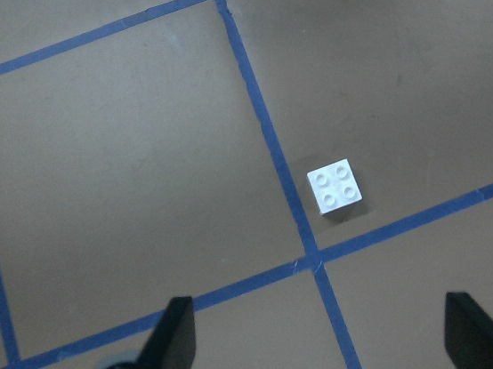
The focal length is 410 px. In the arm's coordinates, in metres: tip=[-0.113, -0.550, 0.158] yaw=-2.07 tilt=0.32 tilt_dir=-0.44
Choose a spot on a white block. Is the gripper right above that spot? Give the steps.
White block: at (333, 182)
Where the gripper would land: (308, 275)
Gap right in the image ≈ 0.020 m
Gap up in the image ≈ 0.066 m
Image right, in the arm's axes = (cos(yaw), sin(yaw)) = (cos(-2.07), sin(-2.07)) = (-0.479, -0.878)
Image up, in the arm's axes = (-sin(yaw), cos(yaw)) = (0.878, -0.479)
Move = gap right * image right + gap up * image up = 0.020 * (-0.479, -0.878) + 0.066 * (0.878, -0.479) = (0.048, -0.049) m
New position = tip + move = (-0.113, -0.550) + (0.048, -0.049) = (-0.065, -0.599) m
Length of the move = sqrt(0.048^2 + (-0.049)^2) = 0.069 m
Lined up (within 0.02 m)? 0.069 >= 0.02, so no
